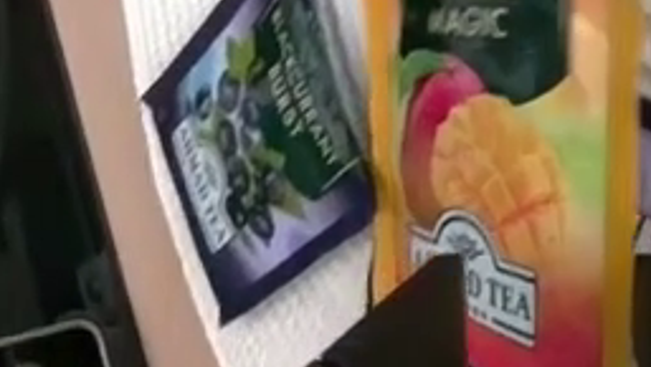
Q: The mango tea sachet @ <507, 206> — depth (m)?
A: approx. 0.116 metres
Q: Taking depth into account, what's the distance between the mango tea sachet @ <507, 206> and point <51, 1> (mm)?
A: approx. 208 millimetres
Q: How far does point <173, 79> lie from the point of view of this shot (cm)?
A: approx. 22.3 centimetres
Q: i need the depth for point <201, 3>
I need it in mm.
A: approx. 209 millimetres
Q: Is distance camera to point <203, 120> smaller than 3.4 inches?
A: no
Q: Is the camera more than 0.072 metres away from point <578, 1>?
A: yes
